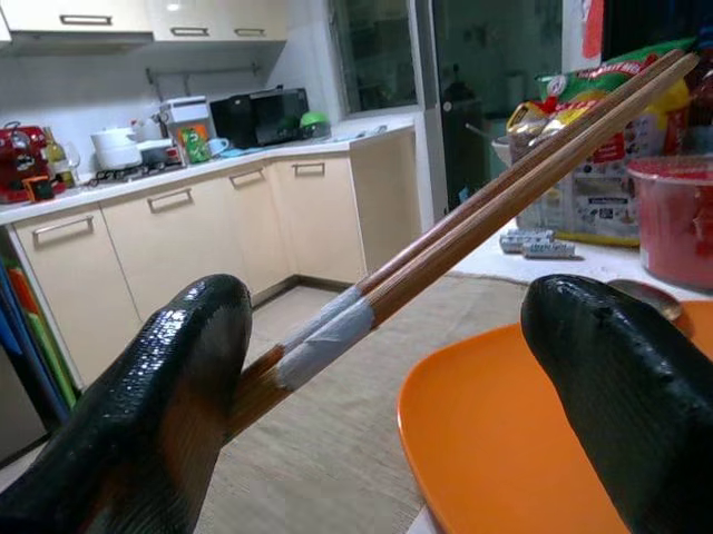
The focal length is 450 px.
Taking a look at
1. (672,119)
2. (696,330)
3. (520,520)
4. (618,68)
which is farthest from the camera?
(618,68)

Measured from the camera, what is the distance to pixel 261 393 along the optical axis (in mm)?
91

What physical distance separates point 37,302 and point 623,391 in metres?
1.75

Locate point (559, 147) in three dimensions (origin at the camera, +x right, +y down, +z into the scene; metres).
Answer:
(0.053, -0.029, 0.117)

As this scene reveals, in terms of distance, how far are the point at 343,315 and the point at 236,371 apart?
0.02m

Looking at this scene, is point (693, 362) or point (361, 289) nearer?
point (693, 362)

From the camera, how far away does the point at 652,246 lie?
35.4 centimetres

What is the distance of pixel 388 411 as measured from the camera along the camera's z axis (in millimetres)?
253

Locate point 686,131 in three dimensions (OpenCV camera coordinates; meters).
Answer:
(0.303, -0.117, 0.408)

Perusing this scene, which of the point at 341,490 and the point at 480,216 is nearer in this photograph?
the point at 480,216

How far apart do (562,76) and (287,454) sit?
0.51 metres

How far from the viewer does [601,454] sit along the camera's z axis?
0.07 m

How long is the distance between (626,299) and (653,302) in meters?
0.25

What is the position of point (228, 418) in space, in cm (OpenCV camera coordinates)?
(-2.5, 3.1, 8.7)

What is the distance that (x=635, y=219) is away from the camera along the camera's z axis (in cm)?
41.1

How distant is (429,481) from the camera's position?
0.19 meters

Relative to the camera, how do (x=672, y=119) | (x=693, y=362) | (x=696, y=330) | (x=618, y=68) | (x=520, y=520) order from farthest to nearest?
(x=618, y=68) → (x=672, y=119) → (x=696, y=330) → (x=520, y=520) → (x=693, y=362)

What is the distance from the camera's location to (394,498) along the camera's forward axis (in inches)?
7.77

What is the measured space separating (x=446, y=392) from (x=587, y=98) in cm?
38.3

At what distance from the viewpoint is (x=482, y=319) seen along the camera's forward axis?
33.4 cm

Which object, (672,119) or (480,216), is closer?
(480,216)

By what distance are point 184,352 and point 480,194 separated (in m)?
0.08

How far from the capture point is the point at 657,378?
0.06 metres
